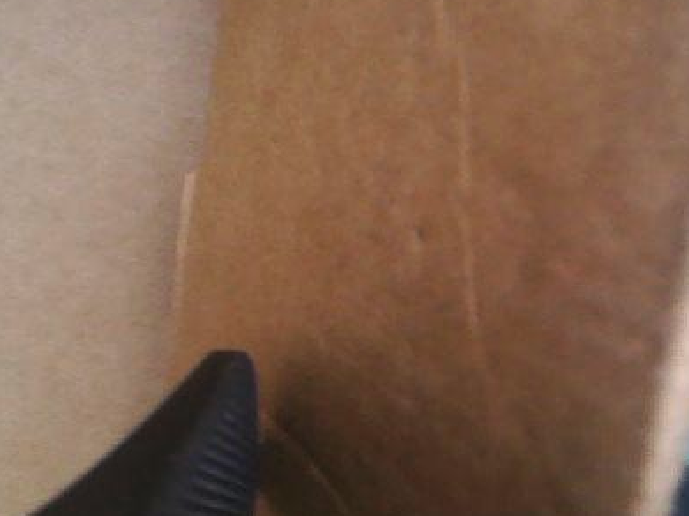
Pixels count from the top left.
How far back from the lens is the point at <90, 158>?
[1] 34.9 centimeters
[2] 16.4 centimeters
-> 2
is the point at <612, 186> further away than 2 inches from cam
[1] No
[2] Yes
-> 2
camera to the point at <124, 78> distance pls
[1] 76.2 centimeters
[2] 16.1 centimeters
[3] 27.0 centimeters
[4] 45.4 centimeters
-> 2
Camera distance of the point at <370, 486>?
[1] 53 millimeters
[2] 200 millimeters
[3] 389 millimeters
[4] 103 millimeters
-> 4
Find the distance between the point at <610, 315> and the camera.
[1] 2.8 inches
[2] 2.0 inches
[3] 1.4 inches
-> 1
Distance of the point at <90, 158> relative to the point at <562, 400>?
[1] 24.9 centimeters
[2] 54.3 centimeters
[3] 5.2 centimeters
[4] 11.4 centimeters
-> 4
